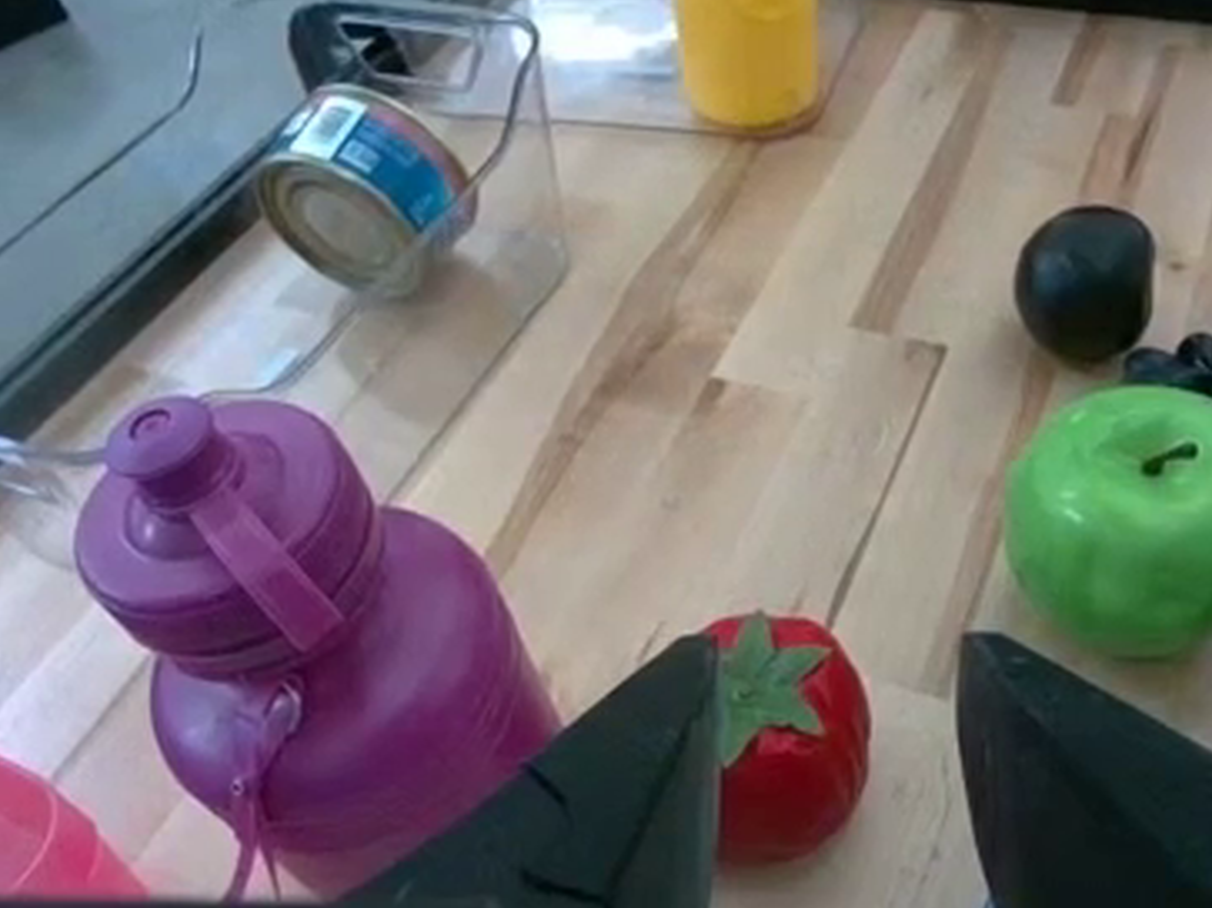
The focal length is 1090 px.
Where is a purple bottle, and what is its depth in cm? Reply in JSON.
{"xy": [348, 692], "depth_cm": 19.8}
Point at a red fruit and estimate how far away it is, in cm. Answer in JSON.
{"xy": [792, 689], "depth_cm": 28.1}
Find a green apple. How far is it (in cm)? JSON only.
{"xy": [1150, 492], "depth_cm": 30.0}
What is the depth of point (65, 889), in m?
0.278
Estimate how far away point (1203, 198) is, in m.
0.483
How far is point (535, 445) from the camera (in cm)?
42.8
